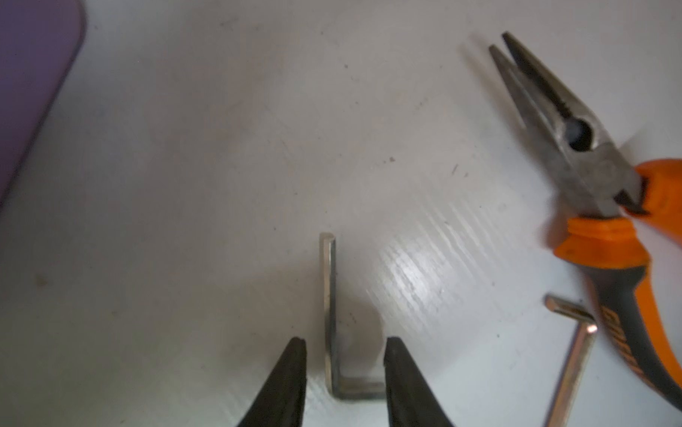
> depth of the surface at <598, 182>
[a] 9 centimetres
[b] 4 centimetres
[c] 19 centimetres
[a]
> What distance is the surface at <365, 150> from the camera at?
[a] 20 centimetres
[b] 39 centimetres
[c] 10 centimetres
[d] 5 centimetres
[c]
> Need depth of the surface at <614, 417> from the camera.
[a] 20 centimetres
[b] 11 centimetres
[b]
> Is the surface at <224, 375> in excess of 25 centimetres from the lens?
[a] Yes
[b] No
[b]
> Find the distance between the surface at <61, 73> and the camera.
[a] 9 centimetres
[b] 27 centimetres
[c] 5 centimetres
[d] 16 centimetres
[a]
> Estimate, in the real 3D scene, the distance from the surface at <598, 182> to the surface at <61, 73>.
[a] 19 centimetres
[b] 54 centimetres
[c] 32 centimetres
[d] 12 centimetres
[a]
